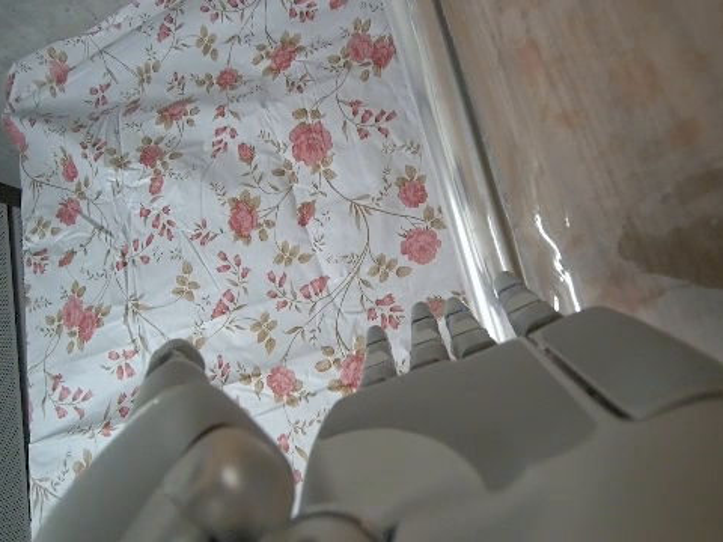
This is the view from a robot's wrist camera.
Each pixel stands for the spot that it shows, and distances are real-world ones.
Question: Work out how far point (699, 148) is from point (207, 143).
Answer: Roughly 0.739 m.

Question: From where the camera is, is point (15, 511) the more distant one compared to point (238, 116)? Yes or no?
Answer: Yes.

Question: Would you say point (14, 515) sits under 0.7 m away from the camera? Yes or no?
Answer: No.

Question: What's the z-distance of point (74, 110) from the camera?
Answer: Roughly 0.793 m.

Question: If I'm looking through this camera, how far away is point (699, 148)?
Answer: Roughly 0.090 m.

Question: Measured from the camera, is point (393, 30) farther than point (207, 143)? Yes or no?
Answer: No.

